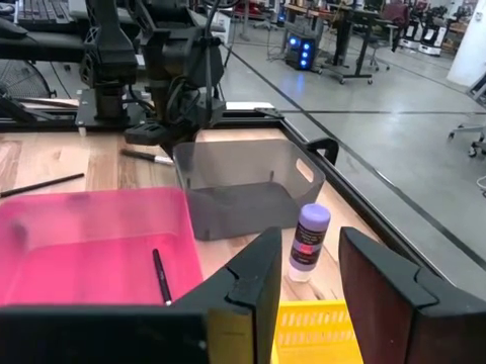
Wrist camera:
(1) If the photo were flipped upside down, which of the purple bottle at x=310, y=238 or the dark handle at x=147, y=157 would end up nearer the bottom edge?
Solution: the dark handle
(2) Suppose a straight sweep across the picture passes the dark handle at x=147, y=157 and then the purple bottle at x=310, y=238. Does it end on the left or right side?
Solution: right
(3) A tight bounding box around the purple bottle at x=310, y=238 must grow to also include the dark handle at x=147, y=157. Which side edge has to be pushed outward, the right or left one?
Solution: left
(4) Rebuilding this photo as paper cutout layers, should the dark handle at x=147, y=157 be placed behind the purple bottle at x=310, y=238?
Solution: yes
